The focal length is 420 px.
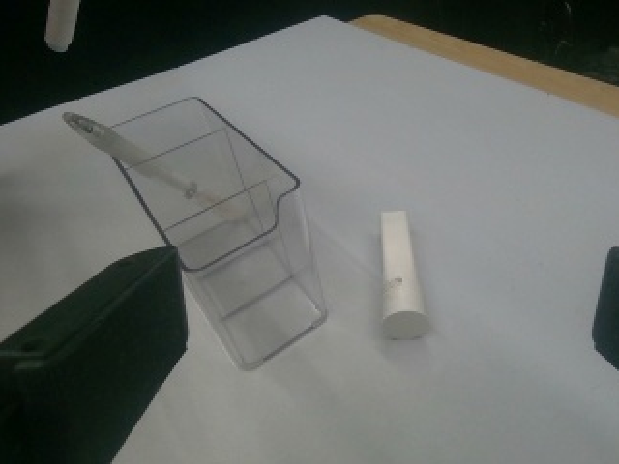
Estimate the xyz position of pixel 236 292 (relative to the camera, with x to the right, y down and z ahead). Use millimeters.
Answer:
(-33, 28, 195)

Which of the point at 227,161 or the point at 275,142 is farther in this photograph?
the point at 275,142

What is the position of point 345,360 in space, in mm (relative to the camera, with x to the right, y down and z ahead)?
(20, 71, 232)

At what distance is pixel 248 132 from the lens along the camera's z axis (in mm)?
429

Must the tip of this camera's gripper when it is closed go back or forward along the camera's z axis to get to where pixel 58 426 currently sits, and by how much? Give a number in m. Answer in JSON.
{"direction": "back", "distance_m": 0.057}

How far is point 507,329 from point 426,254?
0.236 feet

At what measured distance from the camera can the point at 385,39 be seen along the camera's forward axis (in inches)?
22.41

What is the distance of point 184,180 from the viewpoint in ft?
0.830

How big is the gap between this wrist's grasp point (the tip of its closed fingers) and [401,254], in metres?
0.146

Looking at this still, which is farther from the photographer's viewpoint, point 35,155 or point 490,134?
point 35,155

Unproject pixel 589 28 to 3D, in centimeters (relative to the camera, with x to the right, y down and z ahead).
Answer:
(124.8, -91.4, 176.9)

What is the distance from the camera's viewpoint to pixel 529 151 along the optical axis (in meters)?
0.344

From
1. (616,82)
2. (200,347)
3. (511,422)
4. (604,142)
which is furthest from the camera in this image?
(616,82)

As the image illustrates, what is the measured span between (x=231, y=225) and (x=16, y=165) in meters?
0.333

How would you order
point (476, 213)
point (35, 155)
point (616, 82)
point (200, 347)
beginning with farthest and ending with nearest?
point (616, 82) → point (35, 155) → point (476, 213) → point (200, 347)

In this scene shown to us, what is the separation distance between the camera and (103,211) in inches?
14.34

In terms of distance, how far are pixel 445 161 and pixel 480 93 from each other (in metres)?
0.131

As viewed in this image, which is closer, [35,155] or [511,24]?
[35,155]

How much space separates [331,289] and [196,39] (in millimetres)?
596

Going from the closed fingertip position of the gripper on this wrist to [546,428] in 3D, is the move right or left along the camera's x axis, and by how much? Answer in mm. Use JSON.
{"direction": "right", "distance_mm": 94}

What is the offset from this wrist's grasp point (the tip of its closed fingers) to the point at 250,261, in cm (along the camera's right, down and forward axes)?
(-4.4, 0.7, 7.8)

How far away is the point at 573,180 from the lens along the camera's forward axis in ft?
1.017

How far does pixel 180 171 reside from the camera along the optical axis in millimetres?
247

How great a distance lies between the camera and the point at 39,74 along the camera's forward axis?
60.0 centimetres

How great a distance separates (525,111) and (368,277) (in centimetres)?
25.5

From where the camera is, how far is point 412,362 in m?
0.225

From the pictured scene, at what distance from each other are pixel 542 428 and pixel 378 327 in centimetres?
9.6
